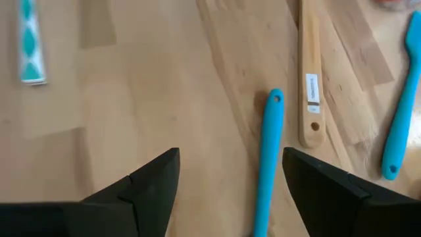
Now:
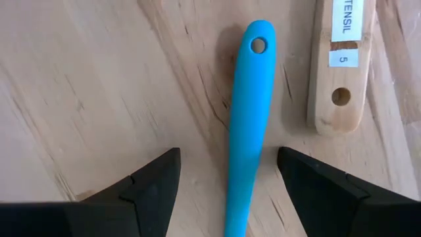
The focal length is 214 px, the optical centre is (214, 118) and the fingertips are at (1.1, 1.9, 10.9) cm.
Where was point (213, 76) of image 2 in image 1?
[252, 112]
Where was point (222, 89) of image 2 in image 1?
[256, 119]
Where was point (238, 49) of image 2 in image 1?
[266, 100]
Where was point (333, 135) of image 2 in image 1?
[314, 146]
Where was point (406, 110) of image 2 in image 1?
[344, 140]
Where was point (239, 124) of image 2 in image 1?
[268, 135]
